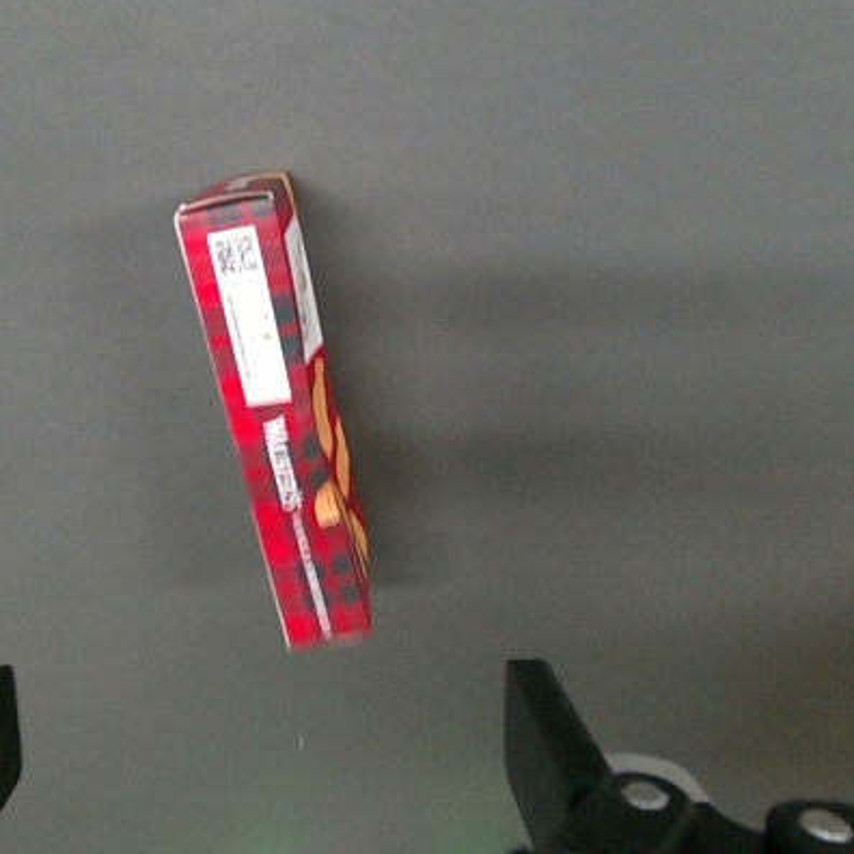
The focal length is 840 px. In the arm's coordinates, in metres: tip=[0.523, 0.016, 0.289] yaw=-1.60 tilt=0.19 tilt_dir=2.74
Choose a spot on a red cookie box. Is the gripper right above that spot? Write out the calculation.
Red cookie box: pixel (272, 436)
Going straight down, the gripper lands at: (329, 309)
Error right in the image ≈ -0.021 m
Error up in the image ≈ -0.038 m
Image right, in the arm's axes = (cos(yaw), sin(yaw)) = (cos(-1.60), sin(-1.60)) = (-0.029, -1.000)
Image up, in the arm's axes = (-sin(yaw), cos(yaw)) = (1.000, -0.029)
Move = error right × image right + error up × image up = -0.021 × (-0.029, -1.000) + (-0.038) × (1.000, -0.029) = (-0.037, 0.022) m
Target = tip + move = (0.523, 0.016) + (-0.037, 0.022) = (0.486, 0.038) m
Length of the move = √((-0.037)² + 0.022²) = 0.043 m
Lined up (within 0.02 m)? 0.043 ≥ 0.02, so no
